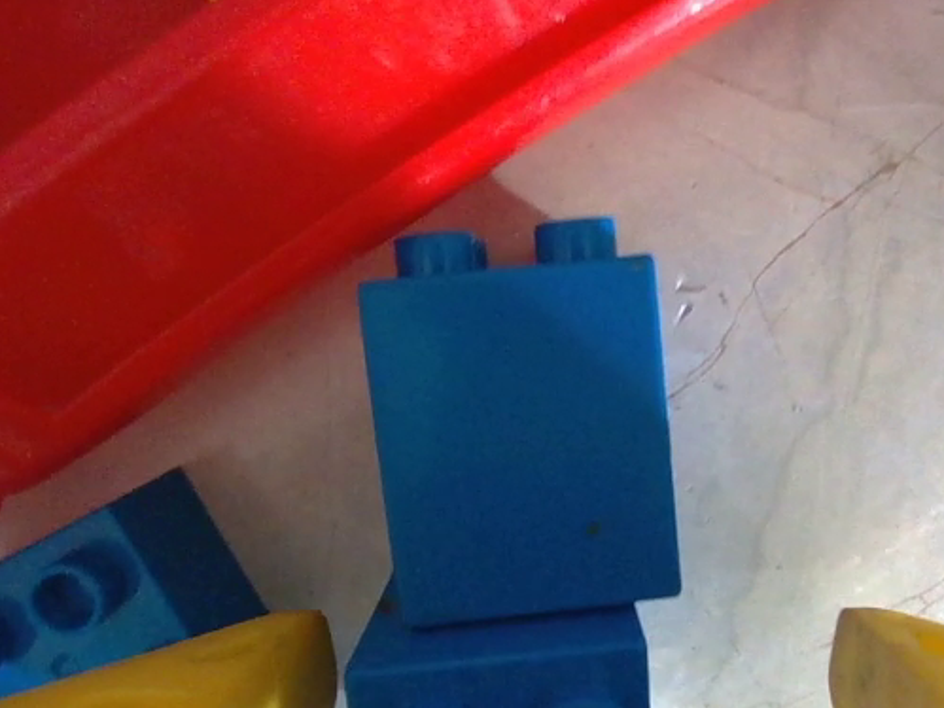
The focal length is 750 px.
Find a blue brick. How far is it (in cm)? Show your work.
Pixel: (517, 385)
Edge pixels: (505, 269), (543, 613)
Span in pixels = sqrt((543 - 505)^2 + (613 - 269)^2) = 346 px
True span ≈ 3.8 cm
Depth = focal length * true span / span in pixels = 750 * 3.8 / 346 = 8.2 cm
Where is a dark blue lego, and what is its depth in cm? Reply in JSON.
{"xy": [142, 576], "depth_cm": 9.2}
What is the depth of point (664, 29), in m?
0.07
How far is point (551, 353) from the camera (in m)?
0.08
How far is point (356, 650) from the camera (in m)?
0.08
